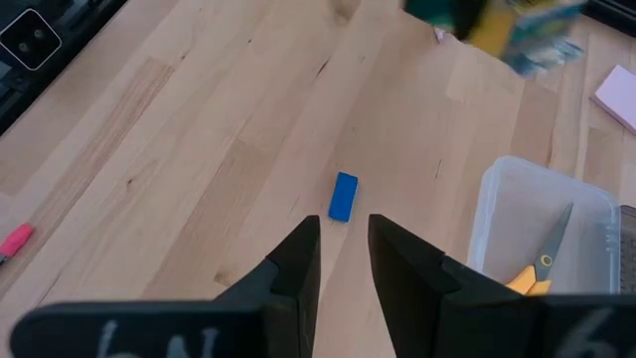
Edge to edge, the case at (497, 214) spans 5.6 inches.
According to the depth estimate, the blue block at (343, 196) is 12.6 inches from the camera.
